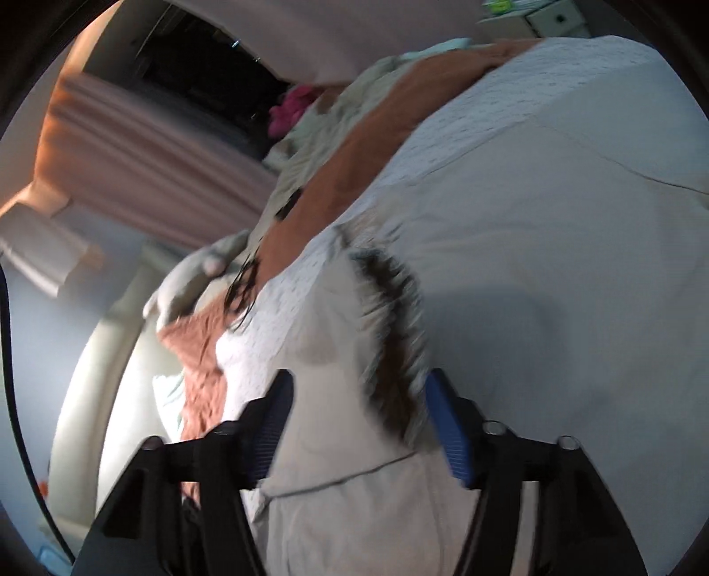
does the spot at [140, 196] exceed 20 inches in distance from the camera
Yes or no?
Yes
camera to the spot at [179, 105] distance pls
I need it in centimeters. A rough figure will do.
Approximately 132 centimeters
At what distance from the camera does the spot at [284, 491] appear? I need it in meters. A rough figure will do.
Approximately 0.32 meters
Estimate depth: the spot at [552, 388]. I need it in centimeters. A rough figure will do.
Approximately 15 centimeters
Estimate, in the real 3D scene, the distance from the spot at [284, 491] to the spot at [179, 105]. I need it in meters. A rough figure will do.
Approximately 2.40 meters
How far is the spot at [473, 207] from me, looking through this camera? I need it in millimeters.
Approximately 296 millimeters
